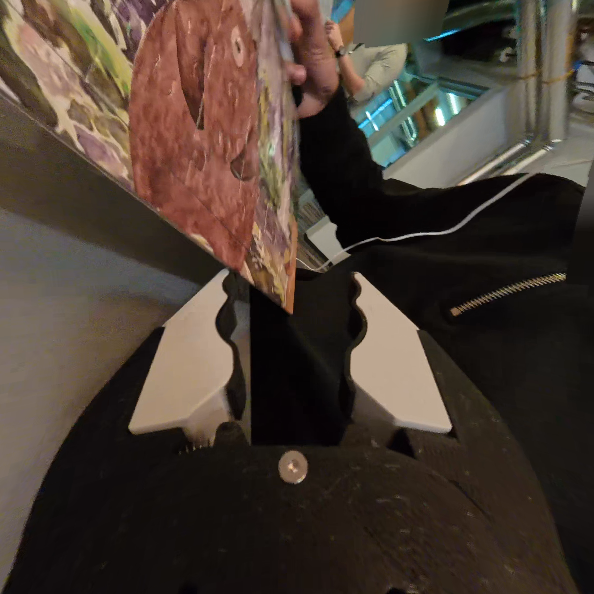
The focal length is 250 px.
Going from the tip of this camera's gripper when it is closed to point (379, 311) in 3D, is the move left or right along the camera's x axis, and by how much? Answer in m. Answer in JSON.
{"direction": "right", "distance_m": 0.033}

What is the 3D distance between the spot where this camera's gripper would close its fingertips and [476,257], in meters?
0.207

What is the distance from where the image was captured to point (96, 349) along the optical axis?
0.364 ft

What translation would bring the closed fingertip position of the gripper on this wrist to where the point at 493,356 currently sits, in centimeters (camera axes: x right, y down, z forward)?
(14.6, 5.8, 3.3)

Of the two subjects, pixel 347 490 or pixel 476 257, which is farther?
pixel 476 257

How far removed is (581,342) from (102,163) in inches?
11.14

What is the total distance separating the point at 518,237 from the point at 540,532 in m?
0.294

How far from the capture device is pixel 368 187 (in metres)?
0.390

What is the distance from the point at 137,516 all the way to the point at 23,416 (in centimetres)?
7.5

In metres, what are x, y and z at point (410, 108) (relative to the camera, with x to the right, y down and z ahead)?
(1.488, -2.477, 3.279)

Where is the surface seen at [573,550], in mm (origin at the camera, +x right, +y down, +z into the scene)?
(140, 128, 126)

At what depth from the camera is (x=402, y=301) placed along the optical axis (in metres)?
0.251

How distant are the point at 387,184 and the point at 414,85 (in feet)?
17.472

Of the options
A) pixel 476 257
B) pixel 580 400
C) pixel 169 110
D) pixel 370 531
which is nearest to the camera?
pixel 370 531

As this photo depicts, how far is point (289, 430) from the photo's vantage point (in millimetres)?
175

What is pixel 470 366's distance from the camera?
0.186 metres

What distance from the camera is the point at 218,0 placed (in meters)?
0.124

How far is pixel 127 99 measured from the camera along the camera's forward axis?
0.080 meters

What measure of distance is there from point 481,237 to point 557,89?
9.750ft

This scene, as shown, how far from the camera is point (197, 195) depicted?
4.26 inches

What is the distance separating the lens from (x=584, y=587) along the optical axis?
0.121 metres

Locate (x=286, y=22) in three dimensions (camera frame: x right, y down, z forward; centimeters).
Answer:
(-0.9, -23.5, 21.3)

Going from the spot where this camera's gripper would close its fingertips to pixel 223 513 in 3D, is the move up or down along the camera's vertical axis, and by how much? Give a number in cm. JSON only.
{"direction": "down", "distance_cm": 5.3}

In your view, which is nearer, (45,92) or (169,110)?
(45,92)

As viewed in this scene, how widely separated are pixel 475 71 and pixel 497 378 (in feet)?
13.309

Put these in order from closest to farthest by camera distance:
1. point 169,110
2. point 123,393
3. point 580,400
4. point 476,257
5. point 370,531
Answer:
1. point 370,531
2. point 123,393
3. point 169,110
4. point 580,400
5. point 476,257

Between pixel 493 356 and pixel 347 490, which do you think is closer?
pixel 347 490
